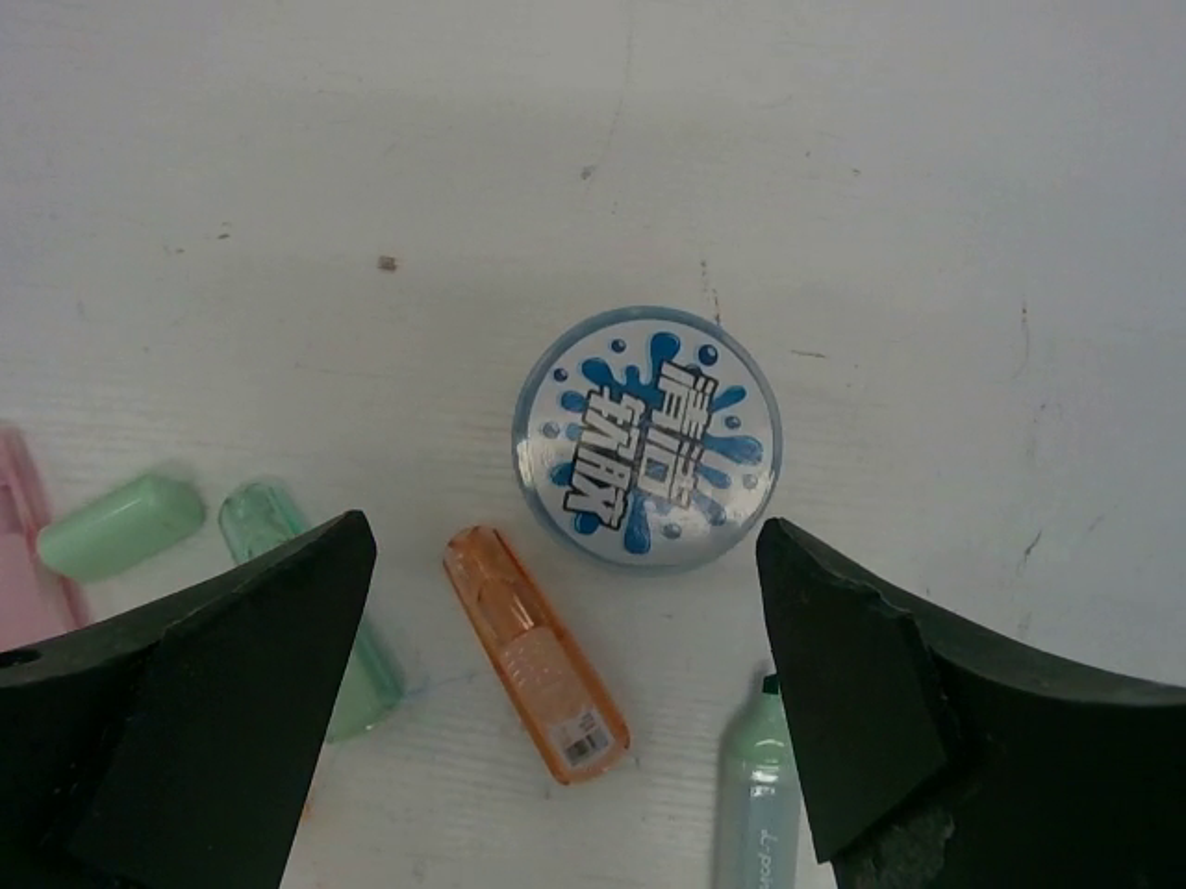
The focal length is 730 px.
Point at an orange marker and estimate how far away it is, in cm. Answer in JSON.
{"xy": [558, 693], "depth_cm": 22.1}
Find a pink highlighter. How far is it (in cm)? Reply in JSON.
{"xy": [43, 606], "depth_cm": 22.0}
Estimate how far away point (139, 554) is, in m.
0.226
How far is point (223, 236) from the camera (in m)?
0.241
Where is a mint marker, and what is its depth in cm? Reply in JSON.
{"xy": [760, 795], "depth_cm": 22.1}
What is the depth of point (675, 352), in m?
0.172
